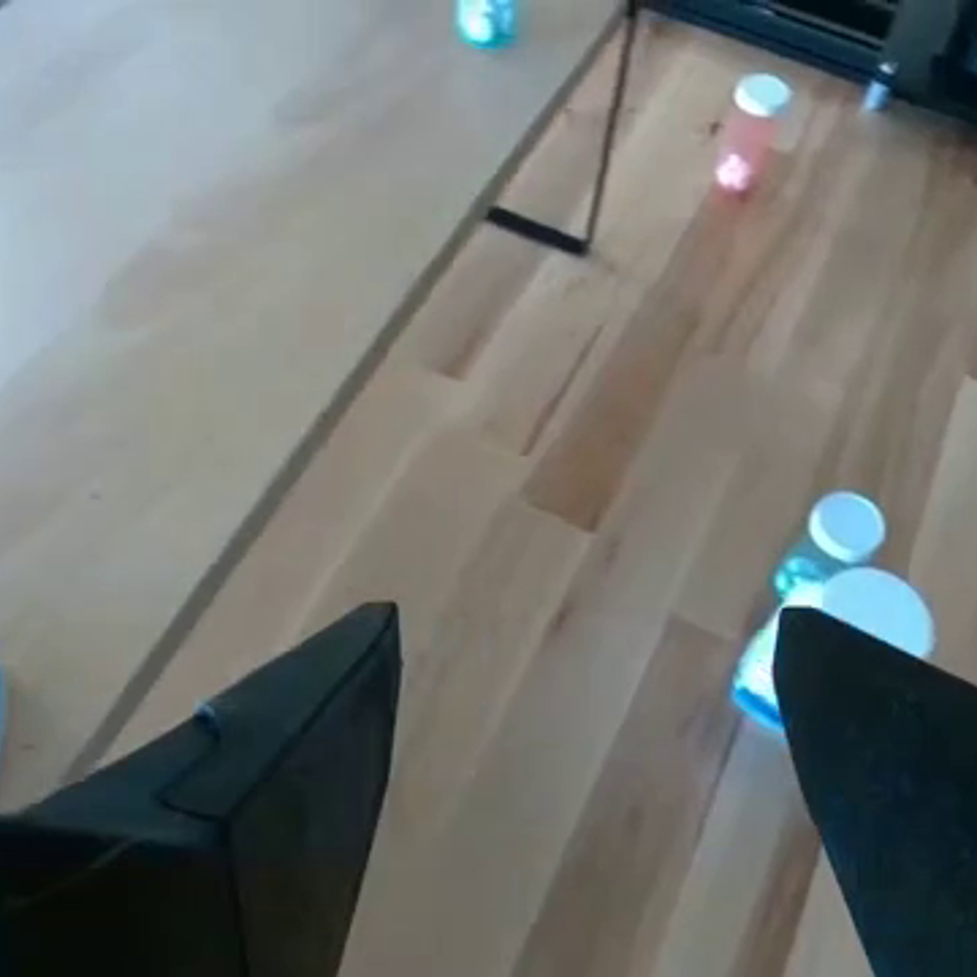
How far do I shift left or right to line up with the pink bottle at (763, 93) in centimeters? Answer in JSON. Count left as positive. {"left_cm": -11.3}
In which lateral direction, left or right, does the smaller bottle at (839, 541) sit relative to the gripper? Answer in JSON. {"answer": "right"}
What advance is still needed to bring the fingertips level with the pink bottle at (763, 93) in centimeters? Answer in JSON. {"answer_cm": 40.6}
Range to the smaller bottle at (839, 541) in centimeters? Answer in JSON. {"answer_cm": 32.9}
Looking at the wrist camera feed, what's the up/down separation between the pink bottle at (763, 93) and the gripper's pointing line in centimeters? Answer in JSON. Positive means down. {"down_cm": -9.7}
